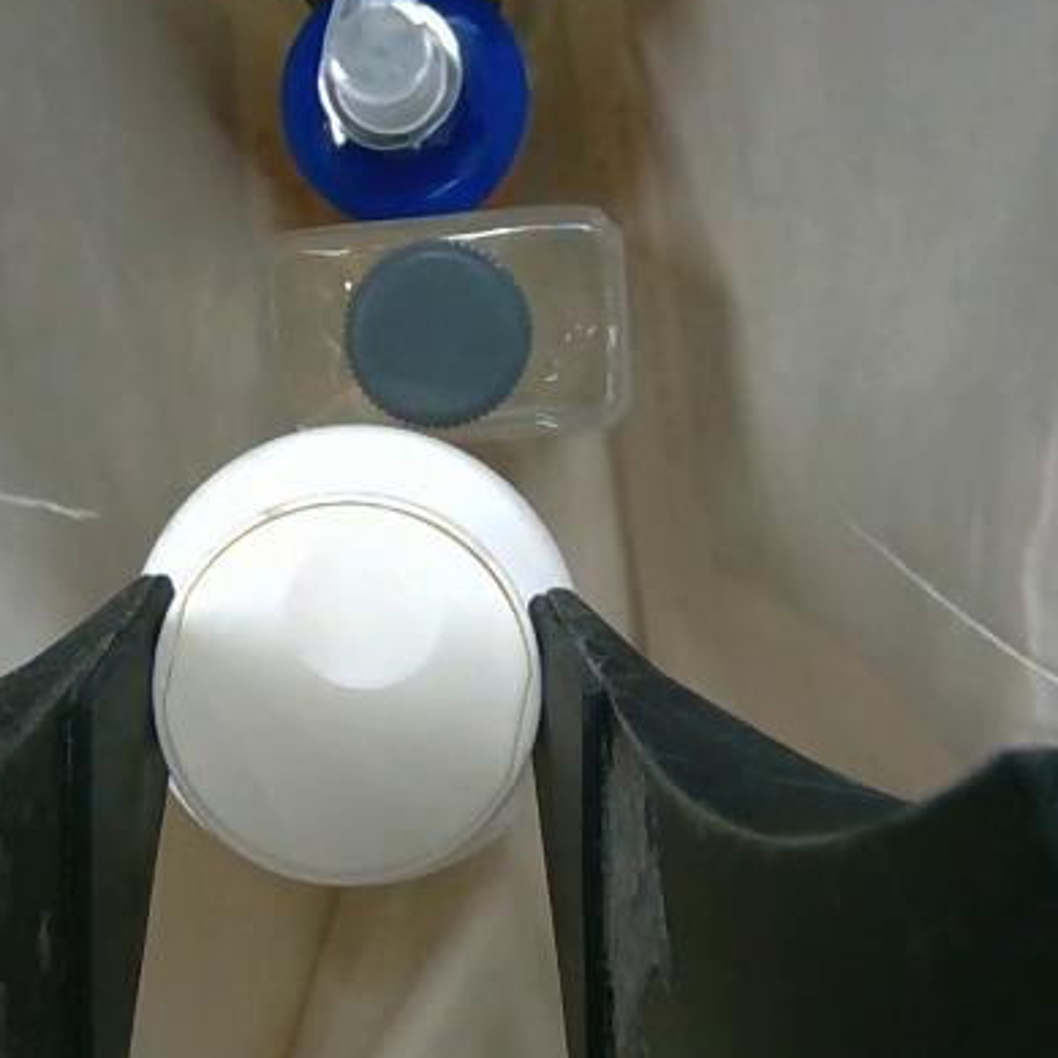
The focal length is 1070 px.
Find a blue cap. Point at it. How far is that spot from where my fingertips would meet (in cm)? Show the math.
Where the fingertips would meet: at (381, 594), depth ≈ 14.9 cm
Blue cap: at (441, 330), depth ≈ 20.0 cm
Ahead = object depth − fingertip depth = 20.0 − 14.9 = 5.1 cm
Right of the fingertips ≈ 1.0 cm
Down from the fingertips ≈ -4.3 cm
Straight-line distance = √(ahead² + right² + down²) = √(5.1² + 1.0² + (-4.3)²) = 6.7 cm
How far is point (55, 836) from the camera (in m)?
0.089
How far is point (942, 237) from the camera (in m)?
0.174
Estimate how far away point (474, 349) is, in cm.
20.0
